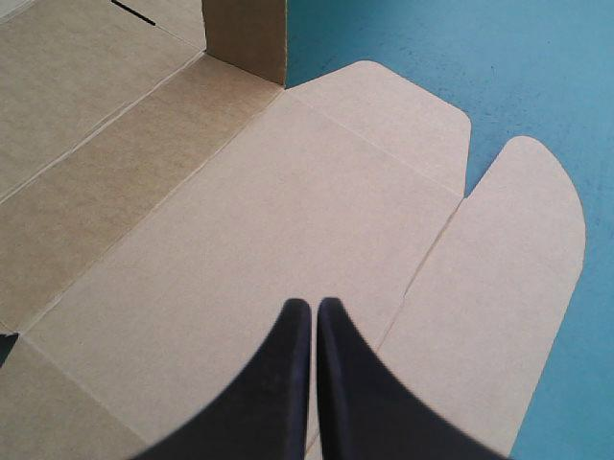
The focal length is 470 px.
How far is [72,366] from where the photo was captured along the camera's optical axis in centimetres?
28.8

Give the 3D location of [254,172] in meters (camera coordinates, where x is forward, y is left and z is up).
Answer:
(0.383, 0.041, 0.028)

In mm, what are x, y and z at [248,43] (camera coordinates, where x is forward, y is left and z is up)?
(423, 51, 146)

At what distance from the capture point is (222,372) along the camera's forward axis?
29.6cm

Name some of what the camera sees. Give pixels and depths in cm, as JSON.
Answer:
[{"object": "board", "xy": [241, 220], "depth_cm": 35.7}]

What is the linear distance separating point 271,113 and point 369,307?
19.3cm

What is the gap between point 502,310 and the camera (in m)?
0.34

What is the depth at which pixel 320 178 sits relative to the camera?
387 millimetres

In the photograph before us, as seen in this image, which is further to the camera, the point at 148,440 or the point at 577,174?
the point at 577,174

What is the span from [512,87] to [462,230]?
18.8 centimetres

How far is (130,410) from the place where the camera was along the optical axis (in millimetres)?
278

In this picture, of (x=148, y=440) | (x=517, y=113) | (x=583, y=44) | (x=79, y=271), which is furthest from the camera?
(x=583, y=44)

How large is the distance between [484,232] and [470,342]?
9.4 centimetres

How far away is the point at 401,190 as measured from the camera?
391mm

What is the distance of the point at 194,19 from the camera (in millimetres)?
477

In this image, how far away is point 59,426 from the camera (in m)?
0.27

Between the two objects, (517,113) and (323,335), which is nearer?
(323,335)

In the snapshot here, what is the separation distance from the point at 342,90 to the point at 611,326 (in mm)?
289
